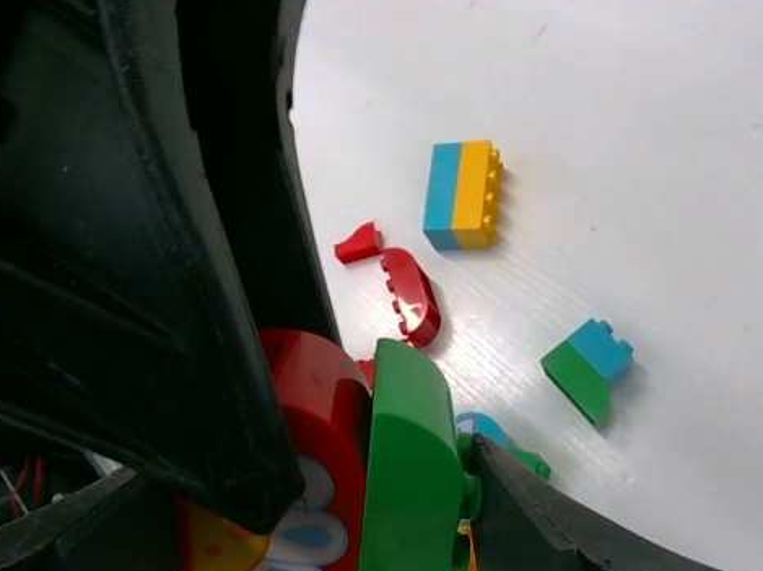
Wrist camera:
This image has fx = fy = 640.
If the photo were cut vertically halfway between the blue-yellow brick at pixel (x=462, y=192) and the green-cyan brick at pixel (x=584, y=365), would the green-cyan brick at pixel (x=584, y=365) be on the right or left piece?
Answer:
right
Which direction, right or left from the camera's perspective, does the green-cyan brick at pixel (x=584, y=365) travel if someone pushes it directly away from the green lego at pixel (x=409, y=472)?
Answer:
right
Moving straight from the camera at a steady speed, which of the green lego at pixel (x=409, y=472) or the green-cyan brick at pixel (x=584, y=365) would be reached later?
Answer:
the green-cyan brick
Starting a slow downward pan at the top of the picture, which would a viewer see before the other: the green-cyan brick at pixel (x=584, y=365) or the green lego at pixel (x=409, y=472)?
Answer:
the green-cyan brick
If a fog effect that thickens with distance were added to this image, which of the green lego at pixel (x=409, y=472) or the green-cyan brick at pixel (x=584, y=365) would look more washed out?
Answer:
the green-cyan brick
